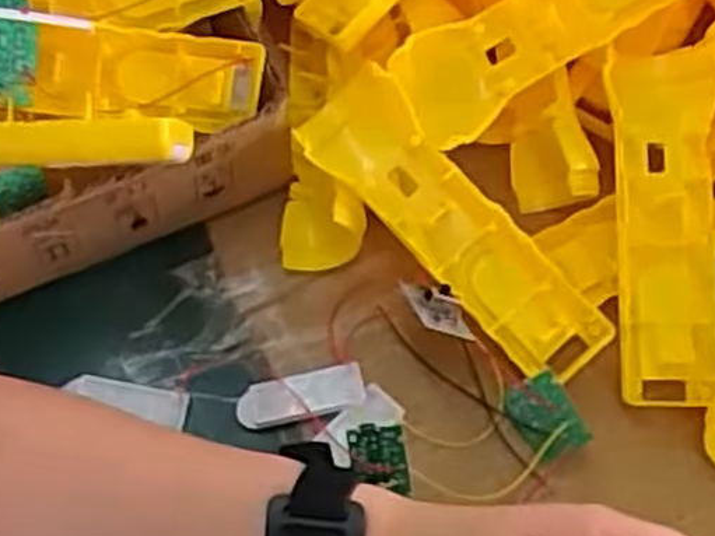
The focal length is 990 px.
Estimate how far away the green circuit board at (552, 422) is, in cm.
43.3
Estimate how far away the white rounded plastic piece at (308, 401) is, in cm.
44.7
